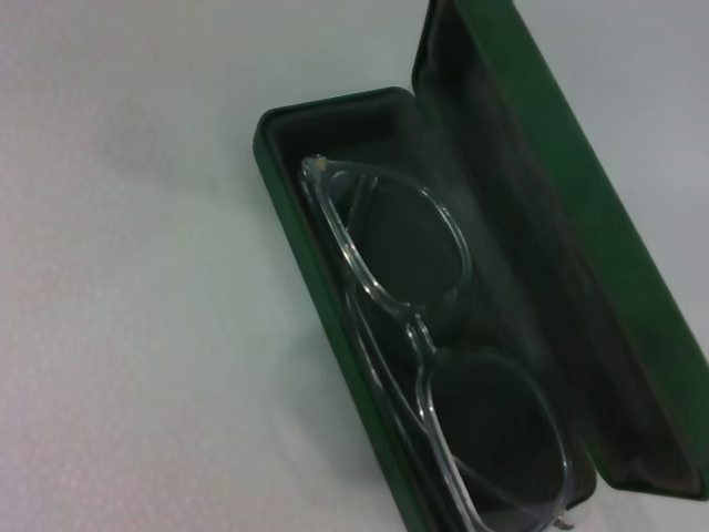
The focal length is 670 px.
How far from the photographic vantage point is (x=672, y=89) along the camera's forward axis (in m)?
0.324

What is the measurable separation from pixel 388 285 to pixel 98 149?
10.8 centimetres

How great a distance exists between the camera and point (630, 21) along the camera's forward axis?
333 mm

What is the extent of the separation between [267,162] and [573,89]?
152mm

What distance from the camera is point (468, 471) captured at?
21.6 cm

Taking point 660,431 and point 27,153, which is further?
point 27,153

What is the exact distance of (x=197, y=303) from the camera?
219 millimetres

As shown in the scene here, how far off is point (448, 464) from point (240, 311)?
0.269 ft

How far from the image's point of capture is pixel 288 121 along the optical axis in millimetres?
236

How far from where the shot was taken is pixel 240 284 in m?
0.226

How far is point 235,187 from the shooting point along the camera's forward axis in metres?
0.237

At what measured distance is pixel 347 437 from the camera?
0.219 m

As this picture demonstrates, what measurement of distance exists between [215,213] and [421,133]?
0.265 ft

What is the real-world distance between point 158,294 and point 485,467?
12.0 centimetres

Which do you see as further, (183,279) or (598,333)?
(183,279)

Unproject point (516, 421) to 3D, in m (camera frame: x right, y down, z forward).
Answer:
(0.052, 0.051, 0.226)

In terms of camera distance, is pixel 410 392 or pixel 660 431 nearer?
pixel 660 431

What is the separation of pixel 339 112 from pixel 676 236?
157mm

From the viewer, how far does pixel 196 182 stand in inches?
9.18

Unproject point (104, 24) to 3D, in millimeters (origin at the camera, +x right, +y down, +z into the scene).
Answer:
(-92, -87, 243)

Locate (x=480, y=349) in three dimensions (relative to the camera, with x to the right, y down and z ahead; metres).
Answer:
(0.040, 0.028, 0.228)
